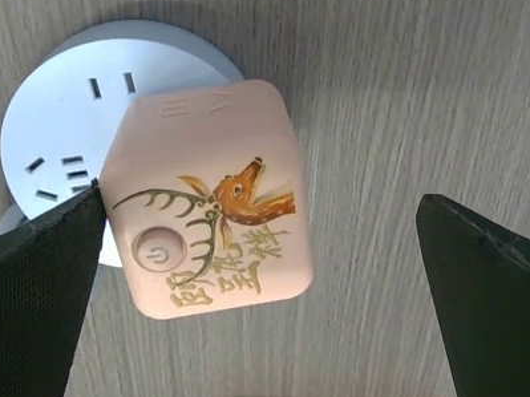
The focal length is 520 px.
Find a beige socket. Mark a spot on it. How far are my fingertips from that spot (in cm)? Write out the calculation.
Where the fingertips would meet: pixel (265, 206), depth ≈ 14.9 cm
Beige socket: pixel (203, 191), depth ≈ 14.3 cm
Forward = object depth − fingertip depth = 14.3 − 14.9 = -0.6 cm
Right of the fingertips ≈ -1.7 cm
Down from the fingertips ≈ -0.5 cm
Total distance = √(forward² + right² + down²) = √((-0.6)² + (-1.7)² + (-0.5)²) = 1.9 cm
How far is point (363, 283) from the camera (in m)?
0.276
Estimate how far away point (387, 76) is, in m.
0.224
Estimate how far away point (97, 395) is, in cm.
30.5
